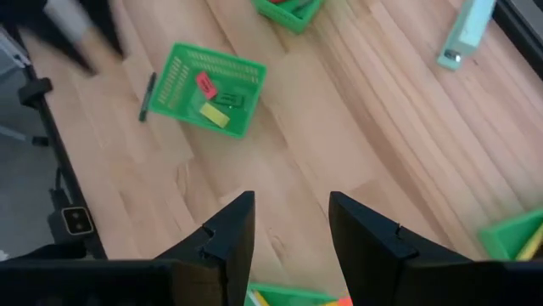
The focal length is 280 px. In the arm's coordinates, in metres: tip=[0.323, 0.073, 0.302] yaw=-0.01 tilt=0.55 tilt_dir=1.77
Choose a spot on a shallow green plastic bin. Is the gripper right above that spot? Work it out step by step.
Shallow green plastic bin: at (236, 75)
Where the gripper would land: (300, 202)
Gap right in the image ≈ -0.099 m
Gap up in the image ≈ 0.200 m
Image right, in the arm's axes = (cos(yaw), sin(yaw)) = (cos(-0.01), sin(-0.01)) = (1.000, -0.010)
Image up, in the arm's axes = (-sin(yaw), cos(yaw)) = (0.010, 1.000)
Move = gap right * image right + gap up * image up = -0.099 * (1.000, -0.010) + 0.200 * (0.010, 1.000) = (-0.097, 0.201) m
New position = tip + move = (0.323, 0.073) + (-0.097, 0.201) = (0.226, 0.274) m
Distance to move = sqrt((-0.097)^2 + 0.201^2) = 0.223 m
Lined up (within 0.02 m)? 0.223 >= 0.02, so no
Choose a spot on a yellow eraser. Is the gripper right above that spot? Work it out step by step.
Yellow eraser: at (209, 111)
Where the gripper would land: (300, 202)
Gap right in the image ≈ -0.142 m
Gap up in the image ≈ 0.144 m
Image right, in the arm's axes = (cos(yaw), sin(yaw)) = (cos(-0.01), sin(-0.01)) = (1.000, -0.010)
Image up, in the arm's axes = (-sin(yaw), cos(yaw)) = (0.010, 1.000)
Move = gap right * image right + gap up * image up = -0.142 * (1.000, -0.010) + 0.144 * (0.010, 1.000) = (-0.141, 0.145) m
New position = tip + move = (0.323, 0.073) + (-0.141, 0.145) = (0.182, 0.218) m
Distance to move = sqrt((-0.141)^2 + 0.145^2) = 0.202 m
Lined up (within 0.02 m)? 0.202 >= 0.02, so no
